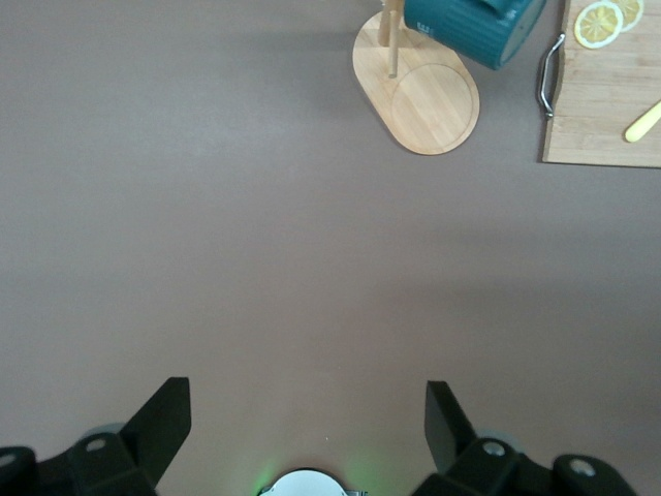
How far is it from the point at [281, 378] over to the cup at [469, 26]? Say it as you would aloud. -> Fifty-eight centimetres.
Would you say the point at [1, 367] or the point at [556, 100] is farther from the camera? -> The point at [1, 367].
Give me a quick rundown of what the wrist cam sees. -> A blue mug hangs on a wooden stand near the top, and a cutting board with lemon slices and a light-coloured handle is at the top right. Black gripper fingers show at the bottom with a white rounded part between them. The middle of the surface is clear.
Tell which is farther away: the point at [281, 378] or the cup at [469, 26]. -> The point at [281, 378].
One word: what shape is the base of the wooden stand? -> Oval
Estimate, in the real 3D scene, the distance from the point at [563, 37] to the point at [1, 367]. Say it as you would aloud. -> One hundred five centimetres.
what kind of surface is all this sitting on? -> A plain grey-brown surface
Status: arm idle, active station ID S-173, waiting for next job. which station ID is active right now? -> S-173
